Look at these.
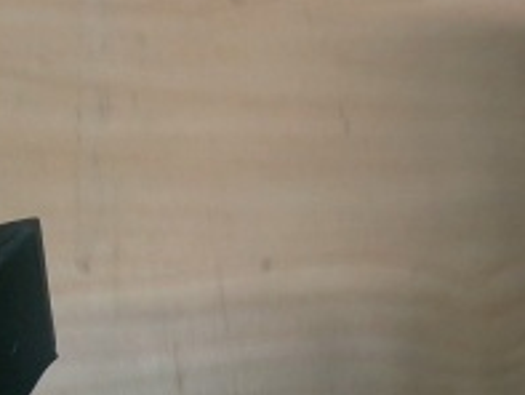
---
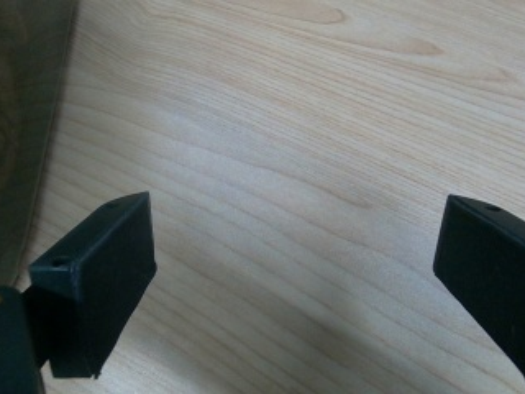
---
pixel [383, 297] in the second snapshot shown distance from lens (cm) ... 13.1
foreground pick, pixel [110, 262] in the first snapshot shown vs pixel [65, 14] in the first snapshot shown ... pixel [110, 262] in the first snapshot shown
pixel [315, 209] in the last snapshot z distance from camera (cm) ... 14.4
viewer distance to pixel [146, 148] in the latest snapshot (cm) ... 15.5
